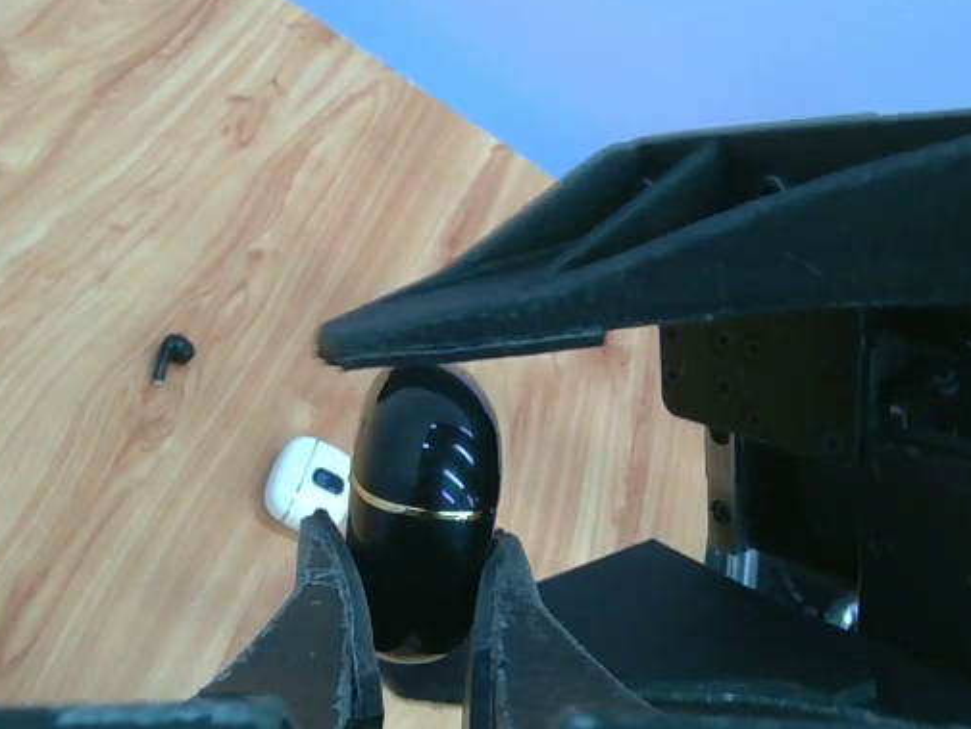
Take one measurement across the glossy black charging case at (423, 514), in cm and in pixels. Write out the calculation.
Actual span ≈ 2.2 cm
Edge pixels: (348, 507), (495, 521)
Span in the image = sqrt((495 - 348)^2 + (521 - 507)^2) = 148 px
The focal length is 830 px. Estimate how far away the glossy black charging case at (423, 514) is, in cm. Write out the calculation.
Distance from the camera = focal length * actual span / span in the image = 830 * 2.2 / 148 = 12.3 cm
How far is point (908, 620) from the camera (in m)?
0.147
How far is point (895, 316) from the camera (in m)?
0.141
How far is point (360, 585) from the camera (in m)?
0.116
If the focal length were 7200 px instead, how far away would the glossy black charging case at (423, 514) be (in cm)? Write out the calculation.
Distance from the camera = focal length * actual span / span in the image = 7200 * 2.2 / 148 = 107.0 cm
